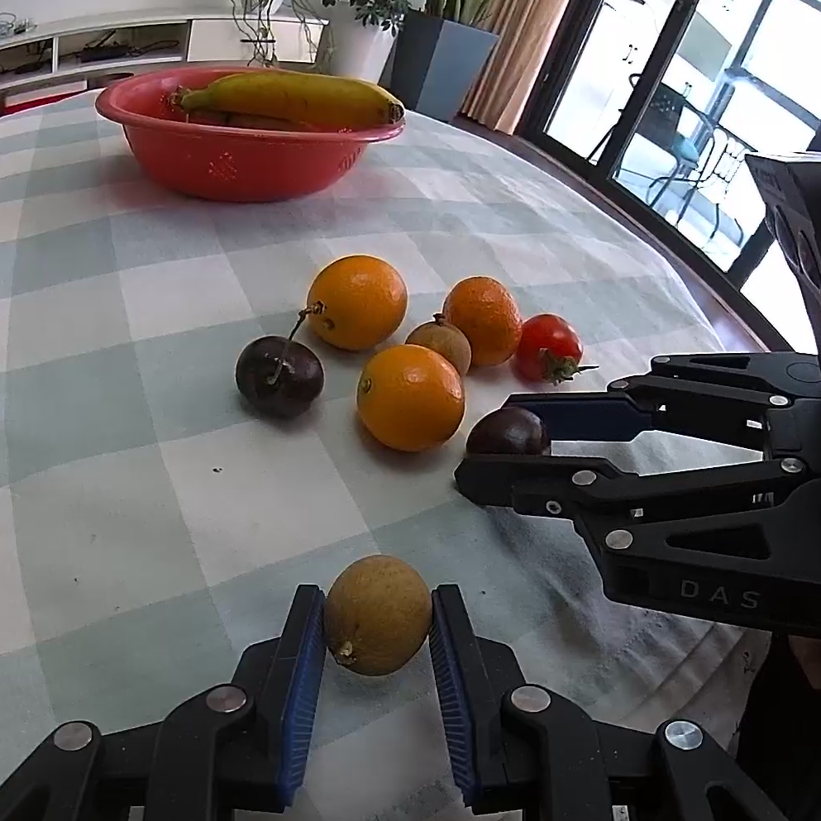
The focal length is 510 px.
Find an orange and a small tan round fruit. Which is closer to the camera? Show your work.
Orange: at (412, 395), depth ≈ 16.2 cm
Small tan round fruit: at (380, 608), depth ≈ 10.7 cm
Compare the depths: 10.7 < 16.2
Closer to the camera: small tan round fruit
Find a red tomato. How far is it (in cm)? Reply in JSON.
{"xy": [550, 350], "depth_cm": 20.8}
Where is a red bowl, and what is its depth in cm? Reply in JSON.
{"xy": [233, 164], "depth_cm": 22.3}
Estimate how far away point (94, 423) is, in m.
0.155
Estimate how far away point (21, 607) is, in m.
0.115
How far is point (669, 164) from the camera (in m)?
1.811
